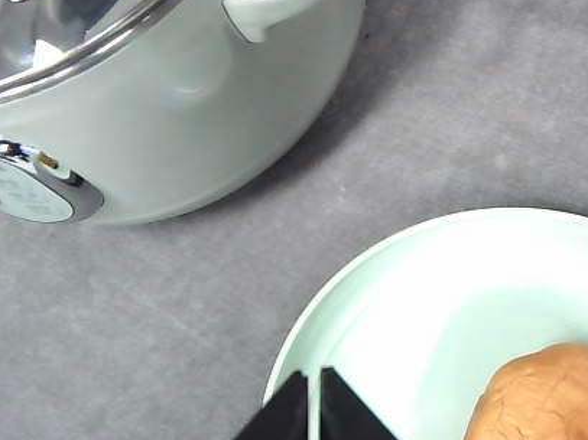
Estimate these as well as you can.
**Question:** ok so the point at 504,208 and the point at 195,0, which one is further away from the camera in this shot
**Answer:** The point at 504,208.

**Question:** How far would I have to move to get from the point at 328,189 to the point at 335,38 in a straight line? Report lengths in inches.
**Answer:** 3.0 inches.

**Question:** If I'm looking through this camera, how far away is the point at 33,413? Report lengths in inches.
**Answer:** 13.4 inches.

**Question:** Which sits in front relative to the camera, the point at 328,189 or the point at 457,271?
**Answer:** The point at 457,271.

**Question:** In three-dimensional space, how far apart are the point at 457,271 and the point at 504,208? Report lengths in inches.
**Answer:** 1.4 inches.

**Question:** Please tell me the depth of the point at 307,284 as seen from the camera. Report lengths in inches.
**Answer:** 12.6 inches.

**Question:** I'd like the distance from the camera to the point at 335,38. Report lengths in inches.
**Answer:** 11.8 inches.

